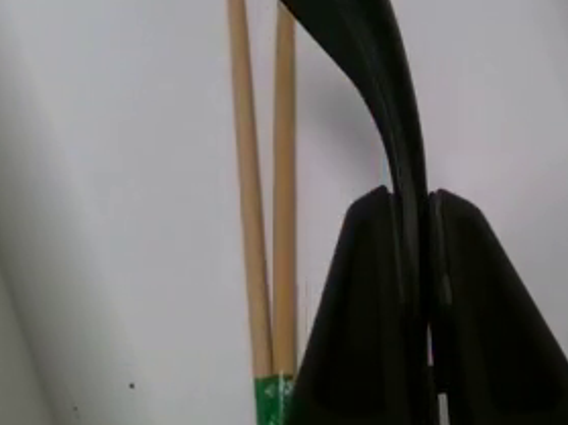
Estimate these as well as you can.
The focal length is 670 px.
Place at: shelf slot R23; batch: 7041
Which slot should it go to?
R23
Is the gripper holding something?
Yes, it is
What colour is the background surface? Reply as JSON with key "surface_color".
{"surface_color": "white"}
What is the distance between the chopsticks located at (251,167) and the spot at (479,1), measured point to point in mm?
104
What's the depth of the chopsticks located at (251,167) in this frame in mm?
238
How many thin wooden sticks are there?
Two
Check whether the distance from the camera to the spot at (479,1) is below 200 mm. True or false?
False
